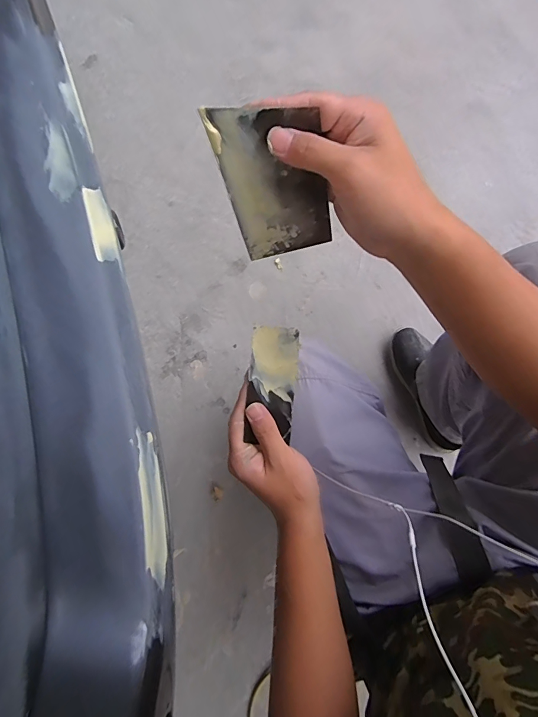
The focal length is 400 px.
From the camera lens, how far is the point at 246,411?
1.210ft

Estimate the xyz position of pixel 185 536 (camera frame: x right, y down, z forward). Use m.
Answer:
(-0.167, 0.357, 0.802)

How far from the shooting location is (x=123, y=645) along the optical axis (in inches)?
9.41

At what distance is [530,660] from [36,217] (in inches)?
18.33

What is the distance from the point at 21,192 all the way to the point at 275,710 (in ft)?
1.63

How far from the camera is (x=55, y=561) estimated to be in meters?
0.25

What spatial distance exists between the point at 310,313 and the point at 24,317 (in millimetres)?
653

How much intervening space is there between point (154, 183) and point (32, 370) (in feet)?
2.80

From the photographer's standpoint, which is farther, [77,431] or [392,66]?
[392,66]

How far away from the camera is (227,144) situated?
10.72 inches

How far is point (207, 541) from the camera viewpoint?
31.93 inches

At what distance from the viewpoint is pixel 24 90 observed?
1.035 feet

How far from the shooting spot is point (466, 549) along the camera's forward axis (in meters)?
0.43

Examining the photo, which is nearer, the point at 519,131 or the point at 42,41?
the point at 42,41

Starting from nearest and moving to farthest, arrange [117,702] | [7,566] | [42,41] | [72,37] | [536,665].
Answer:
[7,566]
[117,702]
[536,665]
[42,41]
[72,37]

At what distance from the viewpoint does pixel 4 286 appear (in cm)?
25.9

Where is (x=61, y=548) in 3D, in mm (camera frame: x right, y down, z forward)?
(-132, 121, 255)

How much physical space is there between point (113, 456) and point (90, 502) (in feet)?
0.11

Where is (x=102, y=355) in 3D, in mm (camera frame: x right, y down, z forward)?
(-121, -2, 290)

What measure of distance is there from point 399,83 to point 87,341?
101.6 centimetres

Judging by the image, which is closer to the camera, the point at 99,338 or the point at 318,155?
the point at 318,155

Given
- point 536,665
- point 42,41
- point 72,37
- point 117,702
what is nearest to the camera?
point 117,702

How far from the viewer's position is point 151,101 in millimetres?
959
